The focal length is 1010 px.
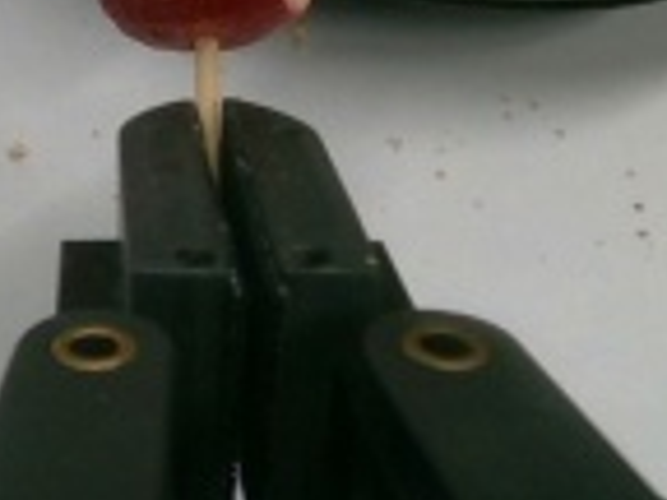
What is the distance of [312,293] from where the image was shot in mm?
75

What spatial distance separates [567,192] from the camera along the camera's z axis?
7.08 inches

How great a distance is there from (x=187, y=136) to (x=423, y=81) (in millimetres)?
96

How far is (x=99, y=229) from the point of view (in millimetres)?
148

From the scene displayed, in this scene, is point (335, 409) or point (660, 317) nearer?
point (335, 409)

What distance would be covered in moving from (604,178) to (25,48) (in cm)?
10.0

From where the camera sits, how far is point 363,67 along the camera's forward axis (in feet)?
0.59

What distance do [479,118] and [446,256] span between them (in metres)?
0.03

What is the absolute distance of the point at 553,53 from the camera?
0.644 feet

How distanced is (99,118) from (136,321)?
9.2 cm

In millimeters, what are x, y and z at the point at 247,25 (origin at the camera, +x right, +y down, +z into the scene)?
(-8, -20, 89)

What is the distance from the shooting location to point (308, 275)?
0.07 metres

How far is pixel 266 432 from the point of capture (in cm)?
7.8

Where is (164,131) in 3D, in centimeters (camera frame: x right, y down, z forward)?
(-1.6, -1.1, 9.4)

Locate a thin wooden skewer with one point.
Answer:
[201,67]

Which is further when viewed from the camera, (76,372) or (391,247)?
(391,247)

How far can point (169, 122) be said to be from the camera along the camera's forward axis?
0.316 feet

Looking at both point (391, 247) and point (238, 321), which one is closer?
point (238, 321)
